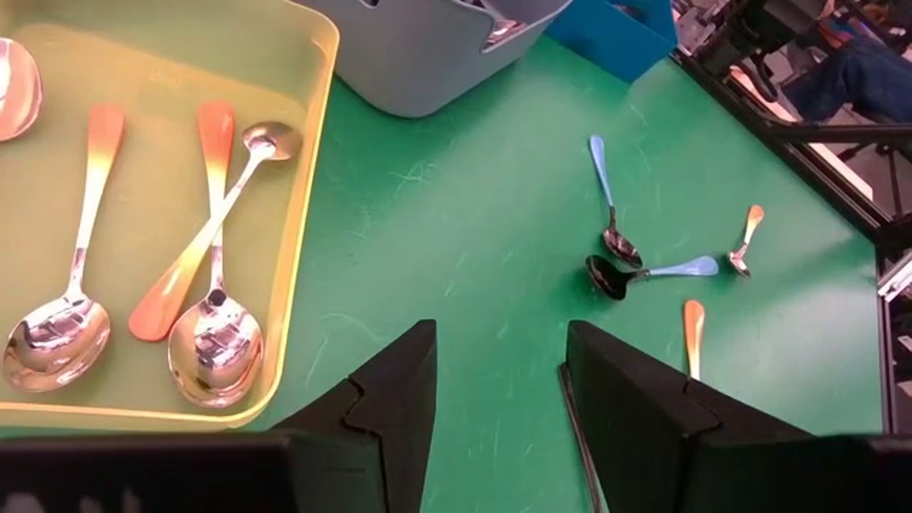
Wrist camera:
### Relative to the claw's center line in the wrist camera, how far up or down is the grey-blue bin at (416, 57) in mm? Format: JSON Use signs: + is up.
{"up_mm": 78}

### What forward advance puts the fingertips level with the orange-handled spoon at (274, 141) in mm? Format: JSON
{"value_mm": 202}

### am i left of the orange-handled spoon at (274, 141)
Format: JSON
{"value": false}

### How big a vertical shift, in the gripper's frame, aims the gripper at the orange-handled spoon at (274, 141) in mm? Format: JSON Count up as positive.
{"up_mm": 27}

